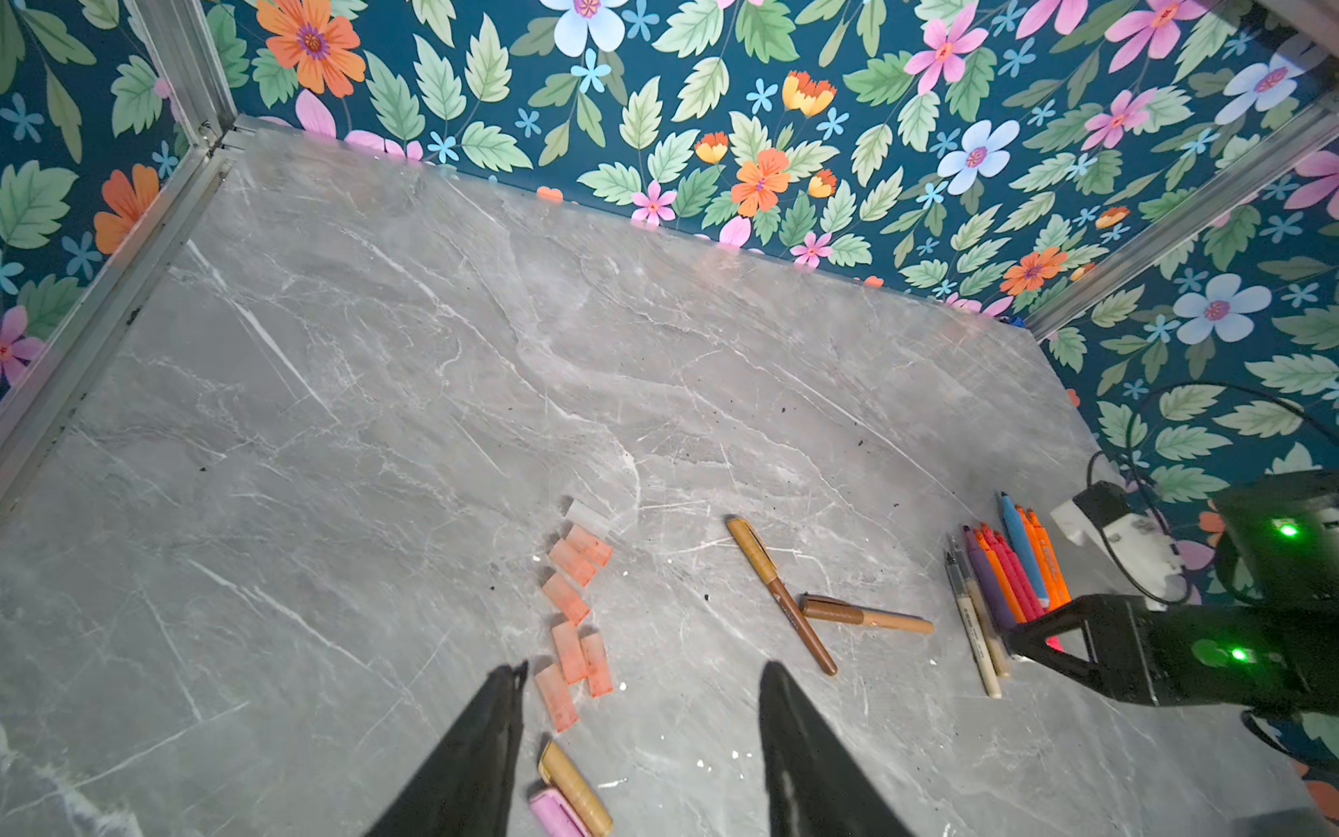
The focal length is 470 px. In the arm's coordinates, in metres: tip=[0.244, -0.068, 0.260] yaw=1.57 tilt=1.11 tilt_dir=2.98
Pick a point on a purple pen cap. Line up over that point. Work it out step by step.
Purple pen cap: pixel (551, 806)
Going straight down, the gripper lands at: (510, 753)
Gap right in the picture ≈ 0.026 m
Gap up in the picture ≈ -0.025 m
Picture right, in the arm's axes = (cos(yaw), sin(yaw)) = (cos(1.57), sin(1.57)) = (0.001, 1.000)
Picture up, in the arm's axes = (-sin(yaw), cos(yaw)) = (-1.000, 0.001)
Move = gap right · picture right + gap up · picture up = 0.026 · (0.001, 1.000) + (-0.025) · (-1.000, 0.001) = (0.025, 0.026) m
New position = tip + move = (0.244, -0.068) + (0.025, 0.026) = (0.269, -0.042) m
Distance to move = √(0.025² + 0.026²) = 0.036 m
Lined up before moving (within 0.02 m)? 0.036 ≥ 0.02, so no
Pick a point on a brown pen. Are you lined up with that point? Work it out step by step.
Brown pen: pixel (736, 524)
Going straight down, the gripper lands at: (510, 753)
Gap right in the picture ≈ 0.167 m
Gap up in the picture ≈ 0.155 m
Picture right, in the arm's axes = (cos(yaw), sin(yaw)) = (cos(1.57), sin(1.57)) = (0.001, 1.000)
Picture up, in the arm's axes = (-sin(yaw), cos(yaw)) = (-1.000, 0.001)
Move = gap right · picture right + gap up · picture up = 0.167 · (0.001, 1.000) + 0.155 · (-1.000, 0.001) = (-0.155, 0.167) m
New position = tip + move = (0.244, -0.068) + (-0.155, 0.167) = (0.089, 0.099) m
Distance to move = √((-0.155)² + 0.167²) = 0.228 m
Lined up (within 0.02 m)? 0.228 ≥ 0.02, so no
